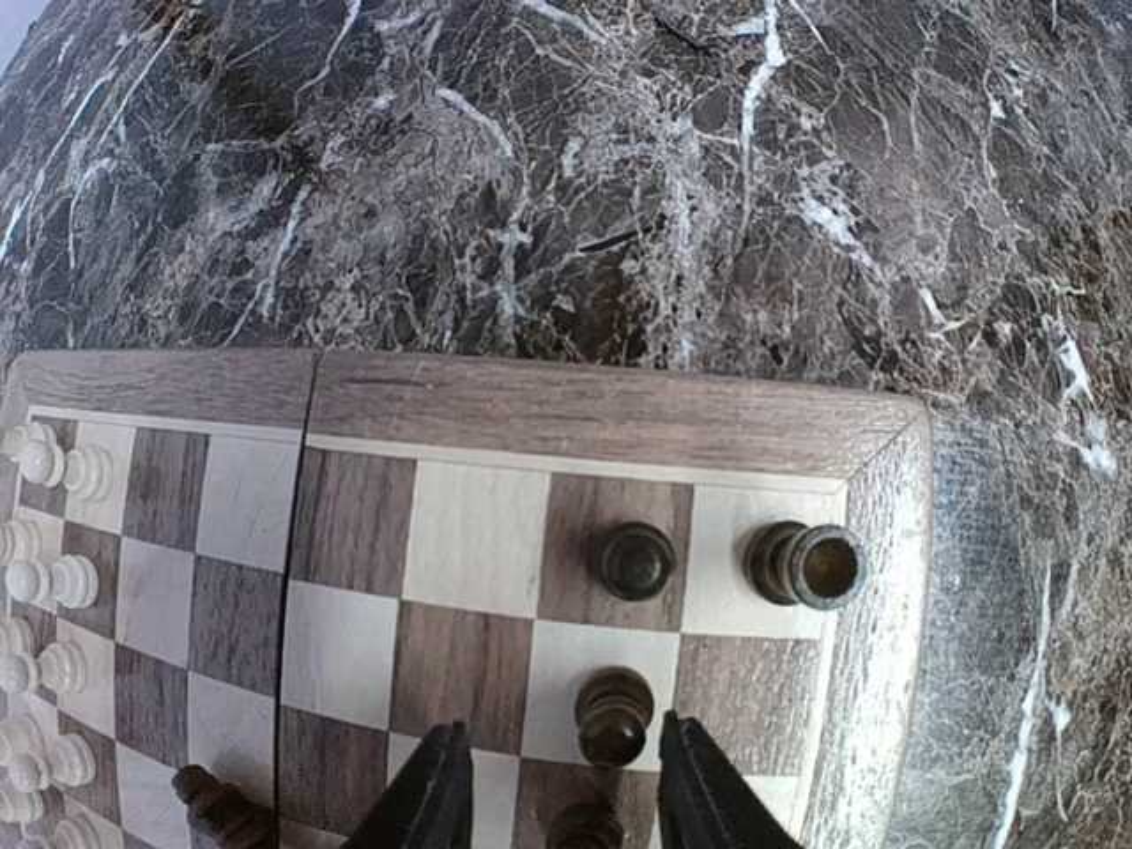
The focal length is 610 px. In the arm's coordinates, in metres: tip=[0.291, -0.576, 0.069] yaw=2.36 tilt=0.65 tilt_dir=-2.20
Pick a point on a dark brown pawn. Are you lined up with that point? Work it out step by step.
Dark brown pawn: at (584, 826)
Going straight down, the gripper lands at: (567, 744)
Error right in the picture ≈ 0.001 m
Error up in the picture ≈ -0.023 m
Picture right, in the arm's axes = (cos(yaw), sin(yaw)) = (cos(2.36), sin(2.36)) = (-0.710, 0.704)
Picture up, in the arm's axes = (-sin(yaw), cos(yaw)) = (-0.704, -0.710)
Move = error right × picture right + error up × picture up = 0.001 × (-0.710, 0.704) + (-0.023) × (-0.704, -0.710) = (0.015, 0.017) m
Target = tip + move = (0.291, -0.576) + (0.015, 0.017) = (0.306, -0.559) m
Length of the move = √(0.015² + 0.017²) = 0.023 m
Lined up (within 0.02 m)? 0.023 ≥ 0.02, so no
